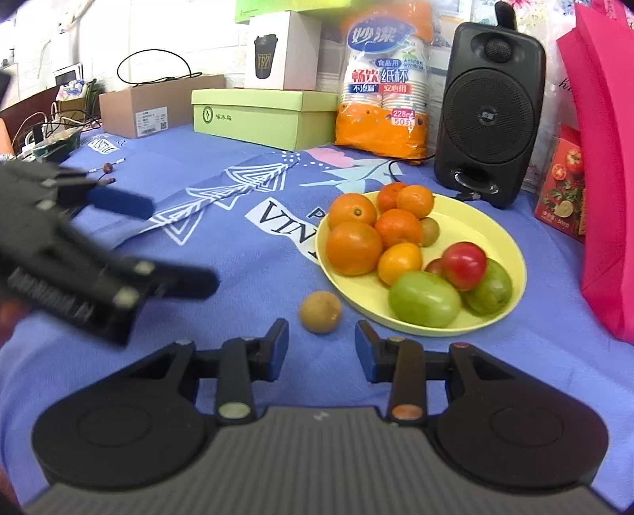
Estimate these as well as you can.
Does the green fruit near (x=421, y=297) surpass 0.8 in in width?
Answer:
yes
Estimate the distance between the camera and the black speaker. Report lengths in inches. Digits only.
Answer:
9.9
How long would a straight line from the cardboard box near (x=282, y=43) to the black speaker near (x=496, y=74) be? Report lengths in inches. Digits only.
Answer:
13.2
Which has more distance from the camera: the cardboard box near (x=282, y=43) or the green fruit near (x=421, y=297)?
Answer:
cardboard box
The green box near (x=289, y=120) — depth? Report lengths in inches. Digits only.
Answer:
15.8
